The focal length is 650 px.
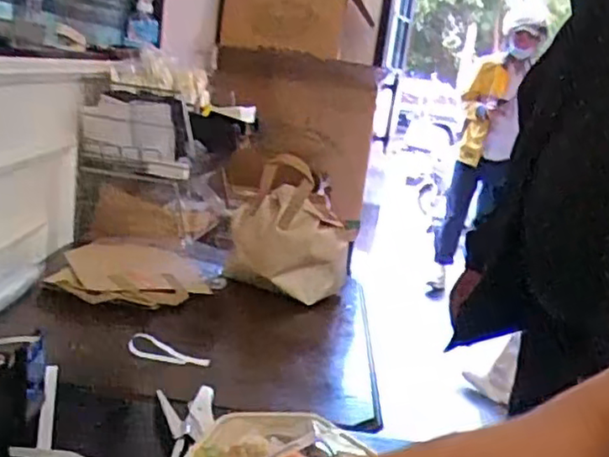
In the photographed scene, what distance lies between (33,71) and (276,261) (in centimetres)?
54.7

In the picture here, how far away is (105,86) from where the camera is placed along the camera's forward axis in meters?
1.497

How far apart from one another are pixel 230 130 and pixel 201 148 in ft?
0.452

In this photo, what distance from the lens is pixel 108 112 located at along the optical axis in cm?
144.2

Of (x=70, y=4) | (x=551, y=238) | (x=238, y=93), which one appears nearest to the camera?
(x=551, y=238)

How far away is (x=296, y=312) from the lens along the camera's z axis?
1.302 metres

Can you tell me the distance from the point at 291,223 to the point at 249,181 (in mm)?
638

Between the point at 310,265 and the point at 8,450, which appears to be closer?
the point at 8,450

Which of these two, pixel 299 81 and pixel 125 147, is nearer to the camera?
pixel 125 147

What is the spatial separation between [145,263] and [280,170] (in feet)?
1.086

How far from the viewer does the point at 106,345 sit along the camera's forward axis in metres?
1.047

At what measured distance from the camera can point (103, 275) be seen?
48.87 inches

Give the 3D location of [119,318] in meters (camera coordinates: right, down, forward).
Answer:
(-0.315, 0.154, 1.107)

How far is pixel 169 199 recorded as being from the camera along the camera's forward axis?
1.528 meters

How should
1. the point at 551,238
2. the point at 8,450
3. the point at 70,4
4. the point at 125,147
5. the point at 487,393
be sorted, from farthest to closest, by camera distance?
the point at 487,393
the point at 70,4
the point at 125,147
the point at 551,238
the point at 8,450

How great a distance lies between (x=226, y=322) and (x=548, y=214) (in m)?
0.614

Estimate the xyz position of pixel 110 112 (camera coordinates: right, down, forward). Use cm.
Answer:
(-43.1, -25.6, 144.1)

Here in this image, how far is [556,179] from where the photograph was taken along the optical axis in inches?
45.94

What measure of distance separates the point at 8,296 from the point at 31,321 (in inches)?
3.82

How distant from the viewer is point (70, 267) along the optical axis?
1.258 metres

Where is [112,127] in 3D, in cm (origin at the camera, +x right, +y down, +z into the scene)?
(-42.8, -22.6, 144.9)

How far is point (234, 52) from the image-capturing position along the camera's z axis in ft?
6.144

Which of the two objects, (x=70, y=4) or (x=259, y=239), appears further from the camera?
(x=70, y=4)
